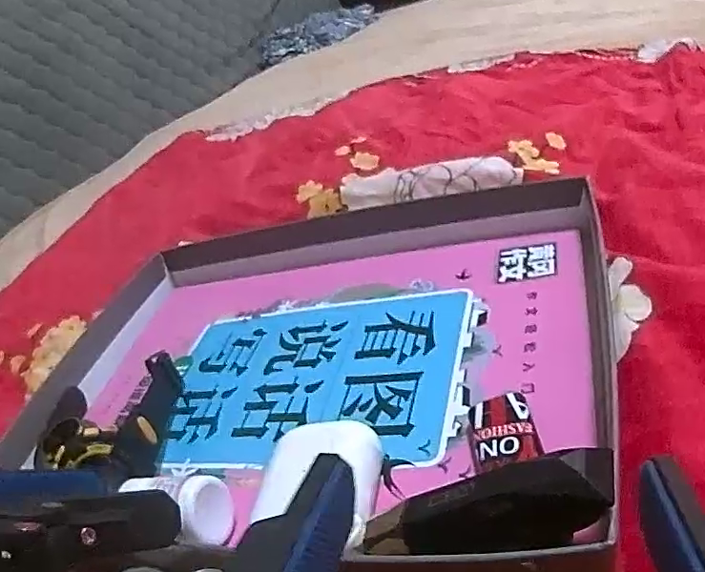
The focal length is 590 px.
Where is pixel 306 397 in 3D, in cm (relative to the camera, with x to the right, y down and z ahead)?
(-2.2, 5.1, 27.0)

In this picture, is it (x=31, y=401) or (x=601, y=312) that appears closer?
(x=601, y=312)

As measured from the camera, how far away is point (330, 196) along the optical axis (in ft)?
1.478

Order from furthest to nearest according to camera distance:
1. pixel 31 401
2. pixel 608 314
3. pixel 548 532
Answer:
pixel 31 401, pixel 608 314, pixel 548 532

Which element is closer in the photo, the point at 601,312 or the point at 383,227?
the point at 601,312

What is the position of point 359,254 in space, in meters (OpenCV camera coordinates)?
(0.004, -0.020, 0.368)

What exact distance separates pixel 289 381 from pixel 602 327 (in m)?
0.149

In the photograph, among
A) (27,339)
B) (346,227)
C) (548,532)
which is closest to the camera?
(548,532)

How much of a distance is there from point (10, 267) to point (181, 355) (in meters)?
0.483

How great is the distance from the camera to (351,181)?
44.9cm

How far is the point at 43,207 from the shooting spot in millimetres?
885

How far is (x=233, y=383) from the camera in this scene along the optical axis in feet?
0.984

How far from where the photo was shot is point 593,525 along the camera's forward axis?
13.8cm

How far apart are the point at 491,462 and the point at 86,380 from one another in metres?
0.265

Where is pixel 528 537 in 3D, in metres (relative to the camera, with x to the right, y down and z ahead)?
(0.044, 0.066, 0.140)

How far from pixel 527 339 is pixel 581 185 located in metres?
0.107

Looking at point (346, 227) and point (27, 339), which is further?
point (27, 339)

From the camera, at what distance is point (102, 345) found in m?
0.362

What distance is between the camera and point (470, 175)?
40.4cm

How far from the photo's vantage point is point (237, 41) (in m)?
1.401

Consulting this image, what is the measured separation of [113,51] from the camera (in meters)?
1.062

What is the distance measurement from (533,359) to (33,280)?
0.525 metres

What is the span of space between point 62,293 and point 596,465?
1.628 ft
